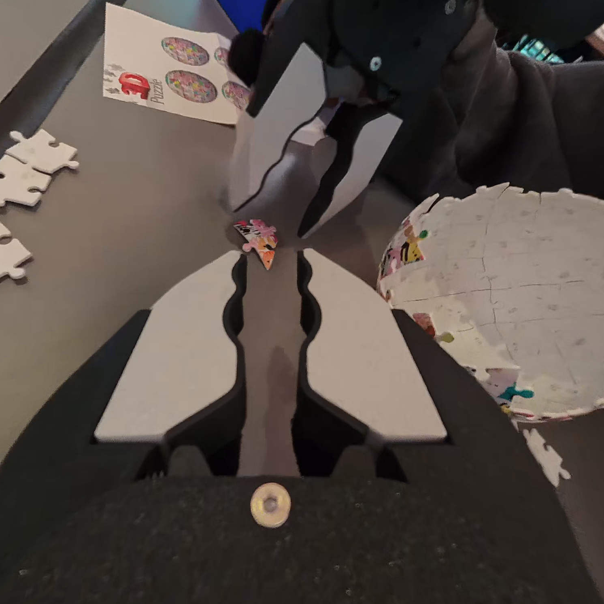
Q: Please tell me the depth of pixel [162, 375] as seen from the camera. Tell me briefly.
A: 0.073 m, roughly.
Q: Need depth of pixel [586, 597] from the camera. Tell me briefly.
A: The camera is 0.050 m from pixel [586, 597].
Q: the camera and pixel [309, 366] less than 0.2 m apart?
A: Yes
Q: Between pixel [309, 366] and pixel [162, 375], how far is it? Tell me briefly.
A: Just about 0.034 m.
